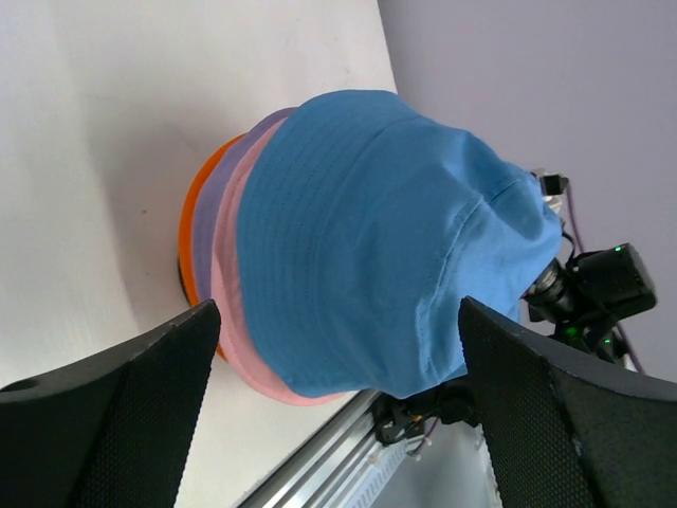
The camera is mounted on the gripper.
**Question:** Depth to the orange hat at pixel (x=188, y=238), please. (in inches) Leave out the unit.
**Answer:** 11

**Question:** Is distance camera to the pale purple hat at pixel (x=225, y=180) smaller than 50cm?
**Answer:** yes

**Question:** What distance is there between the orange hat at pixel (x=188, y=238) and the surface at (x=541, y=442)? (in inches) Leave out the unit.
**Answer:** 9

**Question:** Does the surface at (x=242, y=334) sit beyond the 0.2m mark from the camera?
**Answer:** yes

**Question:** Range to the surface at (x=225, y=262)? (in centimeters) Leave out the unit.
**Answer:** 26

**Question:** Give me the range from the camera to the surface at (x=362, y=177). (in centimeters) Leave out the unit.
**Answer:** 24

